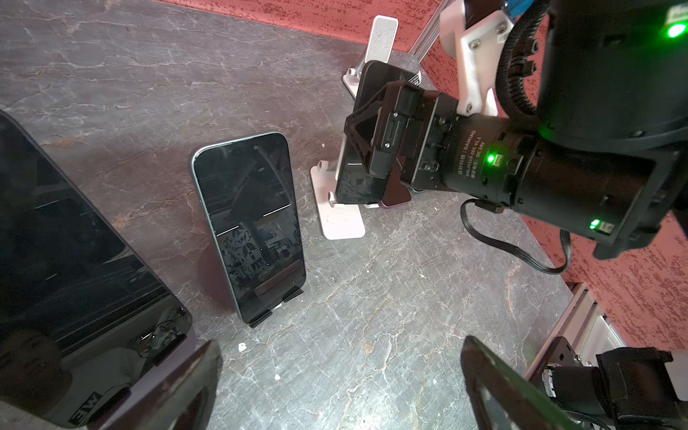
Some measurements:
In reality, the black phone near (242, 169) is 6.9 centimetres wide.
In real life, the black phone near (242, 169) is about 14.4 centimetres long.
The black phone near (242, 169) sits 16.7 centimetres from the camera.
